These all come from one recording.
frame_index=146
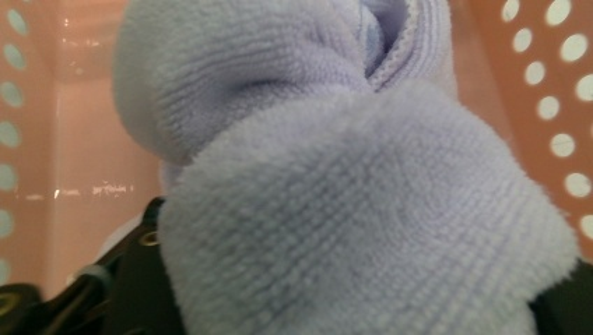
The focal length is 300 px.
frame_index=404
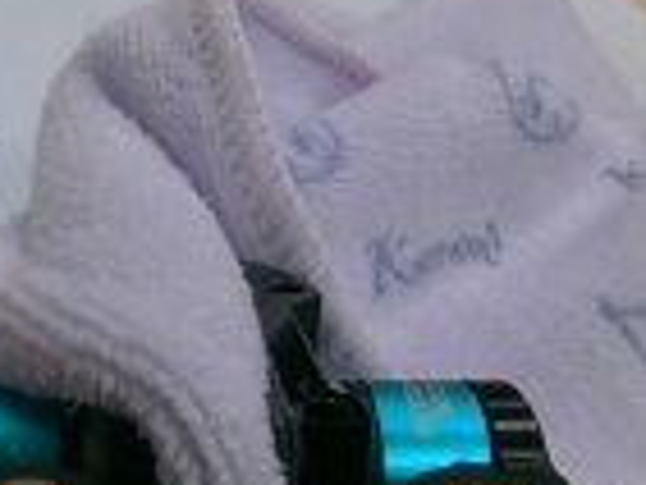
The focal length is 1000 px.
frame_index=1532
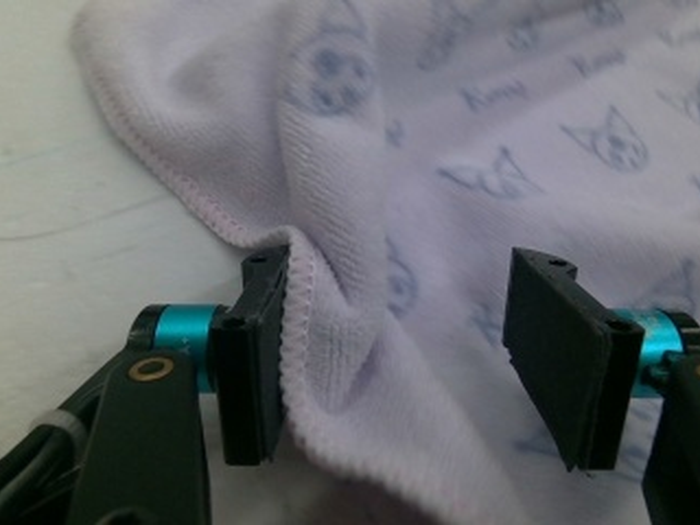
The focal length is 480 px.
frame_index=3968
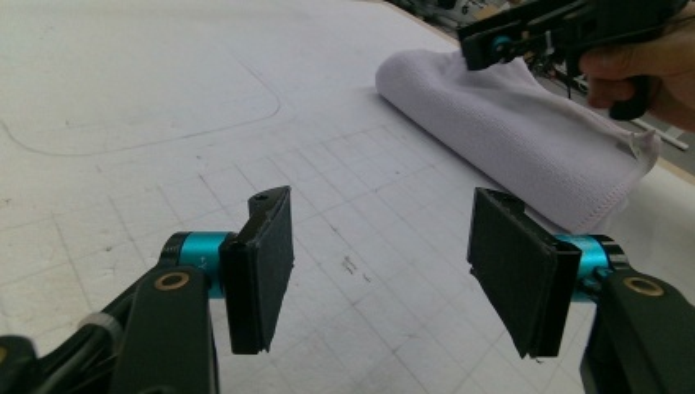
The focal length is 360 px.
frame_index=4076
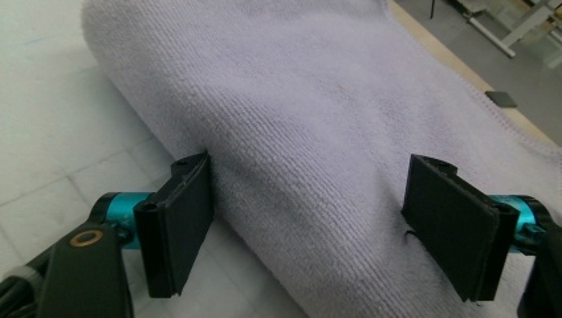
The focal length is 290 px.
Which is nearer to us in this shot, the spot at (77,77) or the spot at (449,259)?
the spot at (449,259)
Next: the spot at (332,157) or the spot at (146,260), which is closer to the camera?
the spot at (146,260)
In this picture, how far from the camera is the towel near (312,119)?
9.3 cm
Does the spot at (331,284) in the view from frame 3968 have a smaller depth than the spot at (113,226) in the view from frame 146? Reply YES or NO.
NO
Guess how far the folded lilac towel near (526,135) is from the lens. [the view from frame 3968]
23.0 cm
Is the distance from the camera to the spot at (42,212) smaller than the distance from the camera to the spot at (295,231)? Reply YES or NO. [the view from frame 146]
NO
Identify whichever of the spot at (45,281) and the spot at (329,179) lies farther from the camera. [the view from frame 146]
the spot at (45,281)
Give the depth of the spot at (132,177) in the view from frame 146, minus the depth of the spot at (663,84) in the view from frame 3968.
-11.7 cm
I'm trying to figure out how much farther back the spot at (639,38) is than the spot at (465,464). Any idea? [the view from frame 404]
36.5 cm
